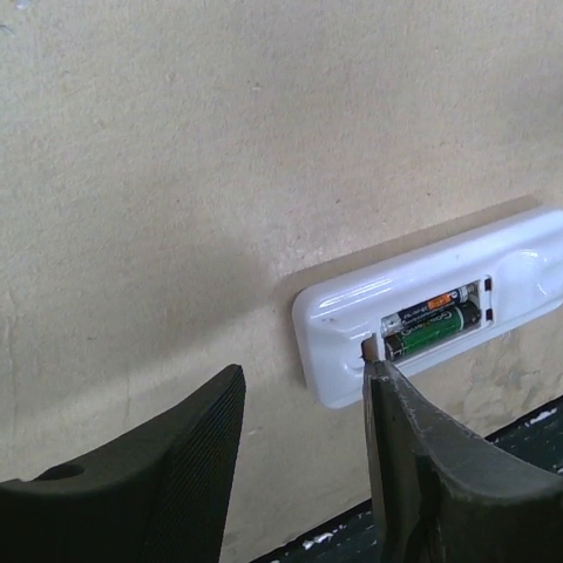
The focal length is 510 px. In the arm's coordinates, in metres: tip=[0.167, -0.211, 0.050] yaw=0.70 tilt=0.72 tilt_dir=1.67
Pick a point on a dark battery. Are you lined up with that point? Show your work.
Dark battery: at (404, 319)
Going straight down, the gripper lands at: (264, 325)
Error right in the image: about 0.048 m
Error up in the image: about 0.001 m
Image right, in the arm's axes = (cos(yaw), sin(yaw)) = (cos(0.70), sin(0.70)) = (0.765, 0.644)
Image up, in the arm's axes = (-sin(yaw), cos(yaw)) = (-0.644, 0.765)
Move = error right * image right + error up * image up = 0.048 * (0.765, 0.644) + 0.001 * (-0.644, 0.765) = (0.036, 0.032) m
New position = tip + move = (0.167, -0.211) + (0.036, 0.032) = (0.203, -0.179) m
Distance to move = sqrt(0.036^2 + 0.032^2) = 0.048 m
Lined up (within 0.02 m)? 0.048 >= 0.02, so no
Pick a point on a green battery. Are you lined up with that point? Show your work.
Green battery: at (459, 317)
Going straight down, the gripper lands at: (264, 325)
Error right in the image: about 0.073 m
Error up in the image: about -0.002 m
Image right, in the arm's axes = (cos(yaw), sin(yaw)) = (cos(0.70), sin(0.70)) = (0.765, 0.644)
Image up, in the arm's axes = (-sin(yaw), cos(yaw)) = (-0.644, 0.765)
Move = error right * image right + error up * image up = 0.073 * (0.765, 0.644) + (-0.002) * (-0.644, 0.765) = (0.057, 0.045) m
New position = tip + move = (0.167, -0.211) + (0.057, 0.045) = (0.224, -0.166) m
Distance to move = sqrt(0.057^2 + 0.045^2) = 0.073 m
Lined up (within 0.02 m)? 0.073 >= 0.02, so no
